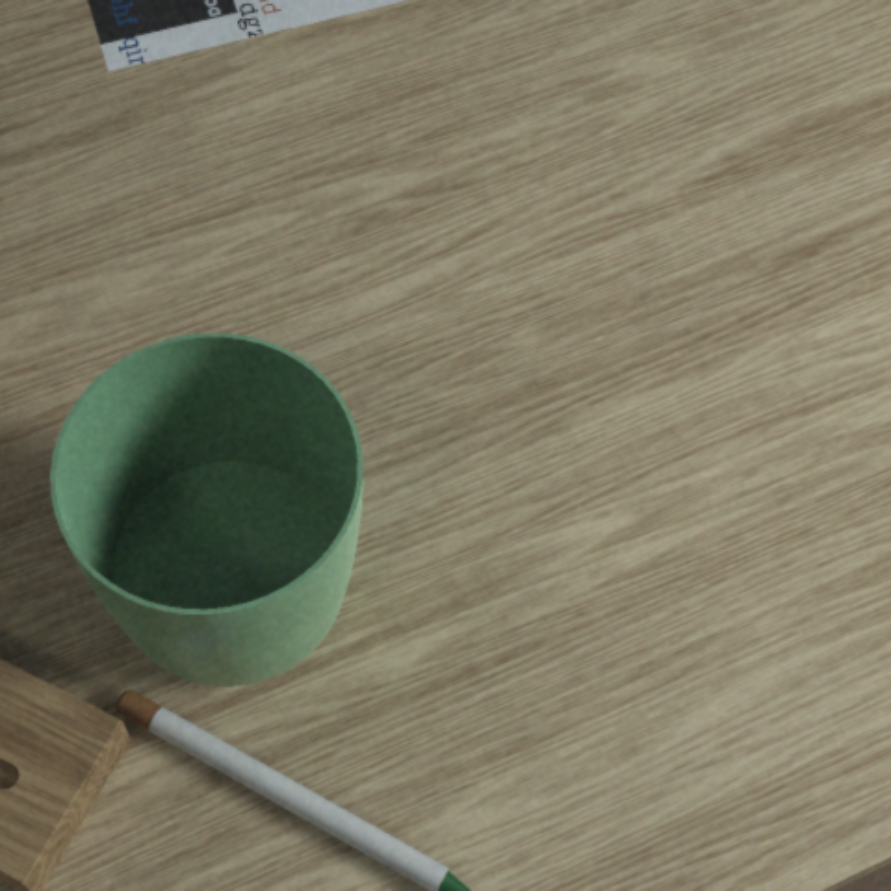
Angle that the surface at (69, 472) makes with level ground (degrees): 88
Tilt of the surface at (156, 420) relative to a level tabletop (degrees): 86
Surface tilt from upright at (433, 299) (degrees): 90
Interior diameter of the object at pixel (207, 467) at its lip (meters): 0.083
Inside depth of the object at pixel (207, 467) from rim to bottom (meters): 0.071
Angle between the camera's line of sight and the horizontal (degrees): 63
